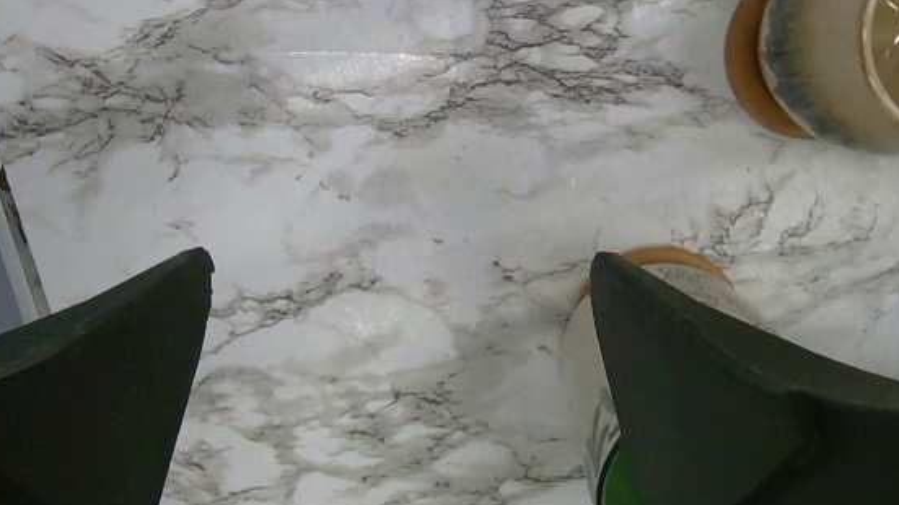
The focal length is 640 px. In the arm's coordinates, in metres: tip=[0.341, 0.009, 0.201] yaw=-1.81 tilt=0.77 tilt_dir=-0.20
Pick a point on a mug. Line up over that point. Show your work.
Mug: at (834, 56)
Going straight down, the gripper lands at: (428, 184)
Error right in the picture ≈ 0.154 m
Error up in the picture ≈ 0.058 m
Picture right, in the arm's axes = (cos(yaw), sin(yaw)) = (cos(-1.81), sin(-1.81)) = (-0.237, -0.972)
Picture up, in the arm's axes = (-sin(yaw), cos(yaw)) = (0.972, -0.237)
Move = error right × picture right + error up × picture up = 0.154 × (-0.237, -0.972) + 0.058 × (0.972, -0.237) = (0.020, -0.163) m
Target = tip + move = (0.341, 0.009) + (0.020, -0.163) = (0.361, -0.154) m
Distance to move = √(0.020² + (-0.163)²) = 0.164 m
Lined up already (within 0.02 m)? 0.164 ≥ 0.02, so no
